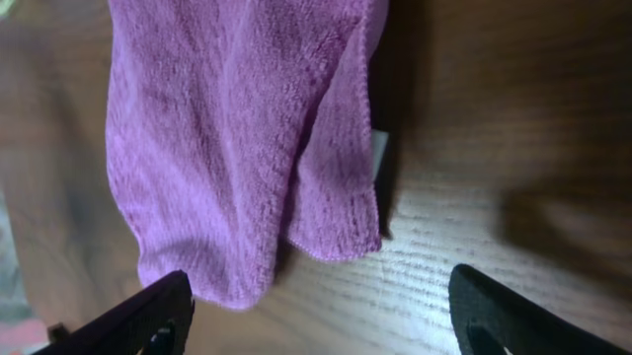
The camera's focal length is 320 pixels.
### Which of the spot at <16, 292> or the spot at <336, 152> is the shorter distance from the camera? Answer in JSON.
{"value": "spot at <336, 152>"}

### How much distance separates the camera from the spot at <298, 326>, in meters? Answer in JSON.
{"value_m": 0.171}

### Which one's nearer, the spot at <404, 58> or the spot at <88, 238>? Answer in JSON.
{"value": "spot at <404, 58>"}

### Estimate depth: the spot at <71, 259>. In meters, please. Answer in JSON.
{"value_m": 0.460}

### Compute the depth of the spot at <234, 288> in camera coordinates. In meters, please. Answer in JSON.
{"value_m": 0.172}

